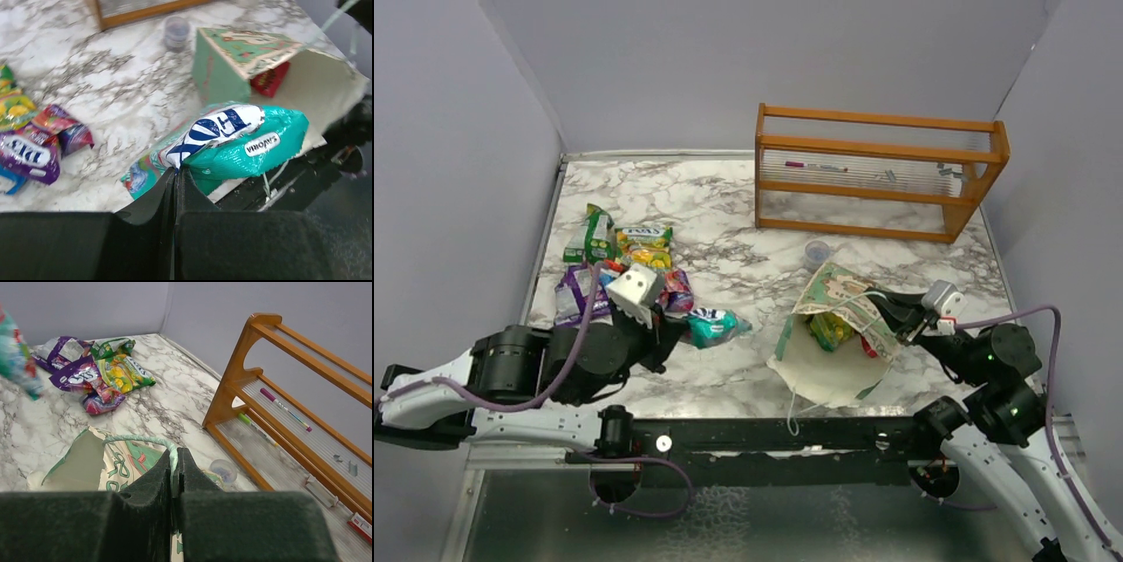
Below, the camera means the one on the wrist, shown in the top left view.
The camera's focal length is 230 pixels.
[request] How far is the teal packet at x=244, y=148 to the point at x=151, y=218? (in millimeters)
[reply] About 75 millimeters, straight-line.
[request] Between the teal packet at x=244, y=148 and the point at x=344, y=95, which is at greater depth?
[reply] The point at x=344, y=95 is farther.
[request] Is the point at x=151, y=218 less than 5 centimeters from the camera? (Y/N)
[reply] N
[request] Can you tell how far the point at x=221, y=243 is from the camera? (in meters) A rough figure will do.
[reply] Estimated at 0.03 meters.
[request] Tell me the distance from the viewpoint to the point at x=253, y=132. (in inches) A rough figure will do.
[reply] It's 5 inches away.
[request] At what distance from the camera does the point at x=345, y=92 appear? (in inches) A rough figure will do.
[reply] 14 inches.
